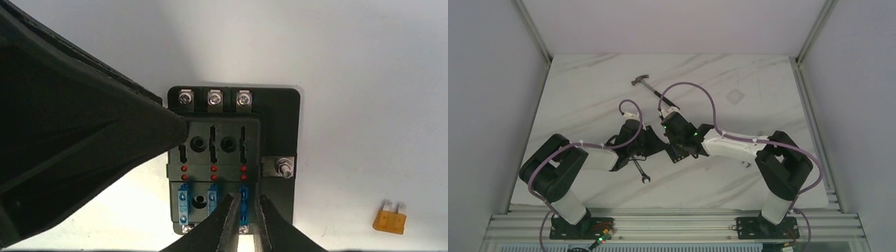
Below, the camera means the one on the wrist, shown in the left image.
The straight-line distance between the gripper tips and the orange fuse at [390, 219] is 10.1cm.
The forward distance from the fingertips along the gripper's axis to the fuse box at [269, 122] is 4.4cm.
The separation between the fingertips and the dark mass at [92, 137] measures 7.0cm.
The lateral correction needed for the fuse box at [269, 122] is to the right.
